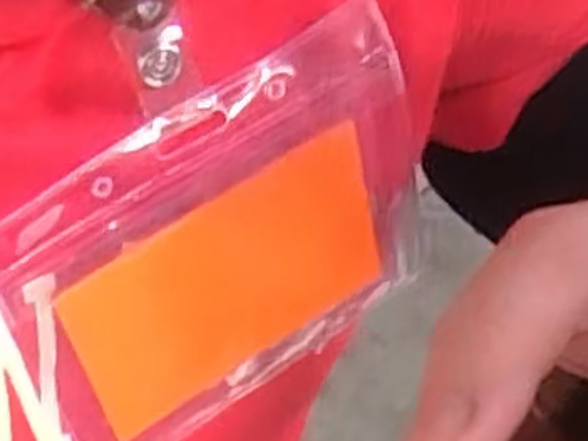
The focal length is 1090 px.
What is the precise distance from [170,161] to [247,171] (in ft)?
0.06

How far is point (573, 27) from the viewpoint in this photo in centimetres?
36.0

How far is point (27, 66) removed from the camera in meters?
0.20

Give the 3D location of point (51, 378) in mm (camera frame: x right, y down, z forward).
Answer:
(-52, 34, 231)

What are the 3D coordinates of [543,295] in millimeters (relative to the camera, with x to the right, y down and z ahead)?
(46, 14, 209)

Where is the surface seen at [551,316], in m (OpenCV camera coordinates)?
(0.047, 0.018, 0.207)

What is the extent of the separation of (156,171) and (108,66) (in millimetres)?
23

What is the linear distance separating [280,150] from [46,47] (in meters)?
0.06

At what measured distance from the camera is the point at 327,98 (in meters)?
0.23

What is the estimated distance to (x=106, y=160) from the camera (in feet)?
0.69

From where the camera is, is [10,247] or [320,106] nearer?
[10,247]

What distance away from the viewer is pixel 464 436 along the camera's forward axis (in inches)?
7.64

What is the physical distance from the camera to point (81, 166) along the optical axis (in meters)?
0.21

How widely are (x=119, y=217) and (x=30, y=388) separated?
0.142 ft

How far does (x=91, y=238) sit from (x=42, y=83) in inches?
1.31

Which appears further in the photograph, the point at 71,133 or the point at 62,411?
the point at 62,411

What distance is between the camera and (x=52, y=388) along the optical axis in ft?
0.76

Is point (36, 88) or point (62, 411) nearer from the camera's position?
point (36, 88)

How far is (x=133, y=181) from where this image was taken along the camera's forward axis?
215 mm

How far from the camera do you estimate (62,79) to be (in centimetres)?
20.9

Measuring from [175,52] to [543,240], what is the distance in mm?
80
